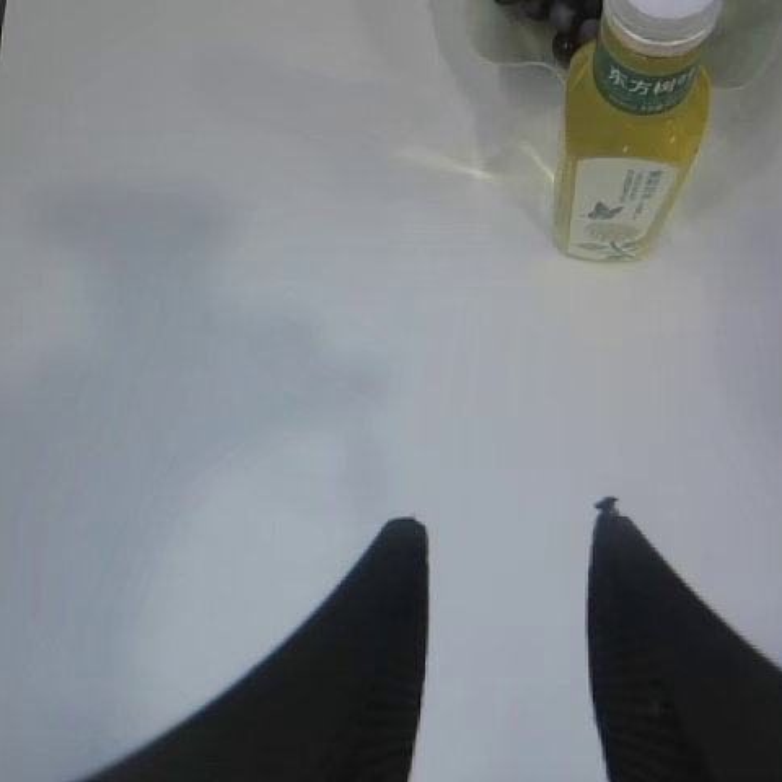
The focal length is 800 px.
**How far is the bottle from the fingertips, broken down into sideways, up-down and forward-back? Round it.**
2 inches to the right, then 2 inches up, then 9 inches forward

